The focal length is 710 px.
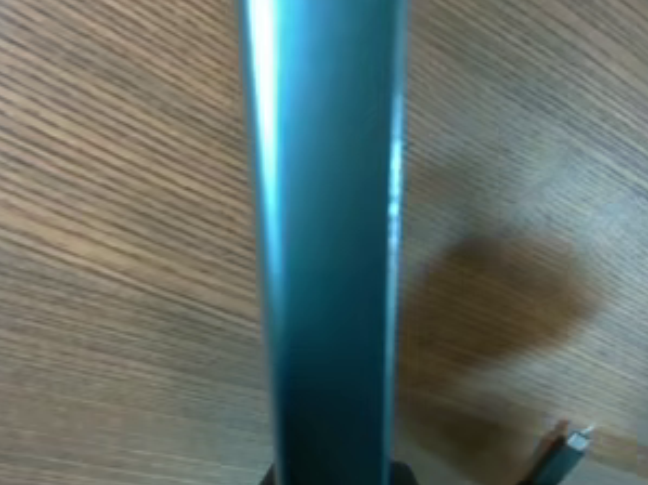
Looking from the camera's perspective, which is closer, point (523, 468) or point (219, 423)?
point (219, 423)

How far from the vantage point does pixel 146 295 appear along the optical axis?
203mm

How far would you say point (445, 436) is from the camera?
0.885 ft

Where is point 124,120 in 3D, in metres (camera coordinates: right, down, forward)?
(-0.050, -0.031, 0.180)

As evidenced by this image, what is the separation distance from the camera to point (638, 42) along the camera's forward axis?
217 mm

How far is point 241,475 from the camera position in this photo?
245 mm

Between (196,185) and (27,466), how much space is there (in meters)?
0.10

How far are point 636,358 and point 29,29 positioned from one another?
25.2 centimetres

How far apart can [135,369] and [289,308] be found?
0.17 meters

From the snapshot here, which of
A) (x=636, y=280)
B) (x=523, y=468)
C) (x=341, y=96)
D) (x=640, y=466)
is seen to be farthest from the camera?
(x=640, y=466)

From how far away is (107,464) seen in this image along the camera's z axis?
22.5 centimetres

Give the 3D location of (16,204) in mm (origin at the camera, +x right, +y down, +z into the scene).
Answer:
(-77, -10, 181)

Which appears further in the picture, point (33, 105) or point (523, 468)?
point (523, 468)

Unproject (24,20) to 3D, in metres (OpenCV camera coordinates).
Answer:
(-0.068, -0.051, 0.163)

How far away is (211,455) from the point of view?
237mm

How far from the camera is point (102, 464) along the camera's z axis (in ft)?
0.74

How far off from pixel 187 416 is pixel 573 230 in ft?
0.48

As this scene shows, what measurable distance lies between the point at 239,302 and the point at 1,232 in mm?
68

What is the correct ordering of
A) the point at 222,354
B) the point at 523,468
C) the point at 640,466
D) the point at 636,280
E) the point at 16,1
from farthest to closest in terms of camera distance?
the point at 640,466 → the point at 523,468 → the point at 636,280 → the point at 222,354 → the point at 16,1

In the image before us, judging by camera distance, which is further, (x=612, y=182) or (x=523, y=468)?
(x=523, y=468)

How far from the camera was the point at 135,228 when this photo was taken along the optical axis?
0.633 feet

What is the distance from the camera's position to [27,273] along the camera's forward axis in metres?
0.19

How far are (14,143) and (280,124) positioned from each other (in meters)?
0.15
